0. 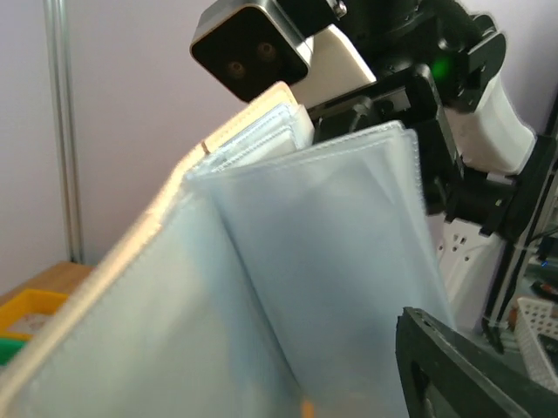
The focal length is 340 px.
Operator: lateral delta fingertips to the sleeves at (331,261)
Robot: right 1.7 cm
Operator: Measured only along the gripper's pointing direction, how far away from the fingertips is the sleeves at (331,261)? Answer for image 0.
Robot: approximately 1.9 cm
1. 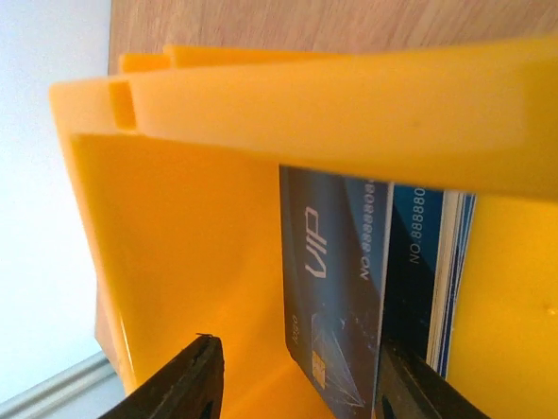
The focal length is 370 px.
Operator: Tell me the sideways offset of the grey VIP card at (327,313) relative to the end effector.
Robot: right 0.8 cm
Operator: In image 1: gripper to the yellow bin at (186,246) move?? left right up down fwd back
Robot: left 2.8 cm / up 2.7 cm / forward 0.9 cm
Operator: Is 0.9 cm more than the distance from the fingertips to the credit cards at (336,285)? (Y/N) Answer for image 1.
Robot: N
